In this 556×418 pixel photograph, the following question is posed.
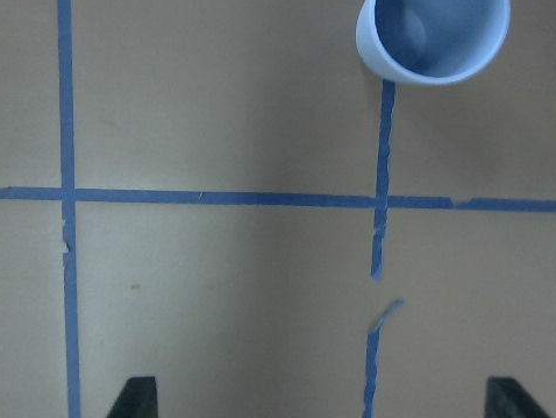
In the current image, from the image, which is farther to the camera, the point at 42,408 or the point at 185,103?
the point at 42,408

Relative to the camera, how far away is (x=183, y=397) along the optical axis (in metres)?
0.453

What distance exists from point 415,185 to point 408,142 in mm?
35

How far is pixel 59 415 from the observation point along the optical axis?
452 millimetres

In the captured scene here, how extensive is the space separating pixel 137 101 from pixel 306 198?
15.0cm

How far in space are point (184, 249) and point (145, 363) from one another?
10.2 centimetres

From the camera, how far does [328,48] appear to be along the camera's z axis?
0.409 m

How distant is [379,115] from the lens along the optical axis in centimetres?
41.9

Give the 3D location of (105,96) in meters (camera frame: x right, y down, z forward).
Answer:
(-0.132, -0.086, 0.410)

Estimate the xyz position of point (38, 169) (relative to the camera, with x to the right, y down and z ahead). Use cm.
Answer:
(-18.6, -3.1, 41.7)

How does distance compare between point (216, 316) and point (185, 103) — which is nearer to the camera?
point (185, 103)

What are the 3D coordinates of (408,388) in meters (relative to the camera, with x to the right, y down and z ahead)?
(0.110, 0.151, 0.458)

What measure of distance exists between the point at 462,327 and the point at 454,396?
0.200 feet

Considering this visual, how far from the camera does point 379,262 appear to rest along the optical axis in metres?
0.439

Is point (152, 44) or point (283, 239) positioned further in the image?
point (283, 239)

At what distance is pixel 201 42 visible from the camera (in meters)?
0.406

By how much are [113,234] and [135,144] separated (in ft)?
0.241

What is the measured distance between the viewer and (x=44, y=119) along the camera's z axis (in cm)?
41.1

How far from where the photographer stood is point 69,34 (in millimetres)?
401

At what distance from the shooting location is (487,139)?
42.5 cm

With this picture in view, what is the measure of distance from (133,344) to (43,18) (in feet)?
0.863
